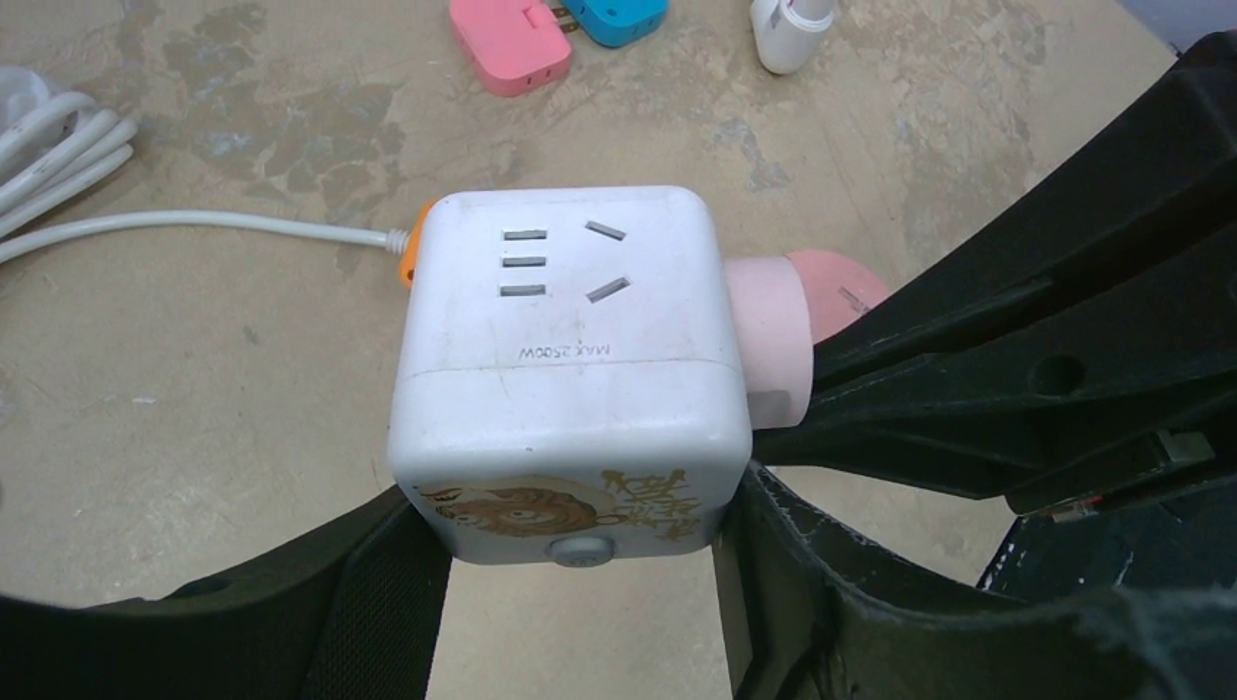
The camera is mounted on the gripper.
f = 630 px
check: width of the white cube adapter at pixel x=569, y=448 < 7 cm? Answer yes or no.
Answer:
yes
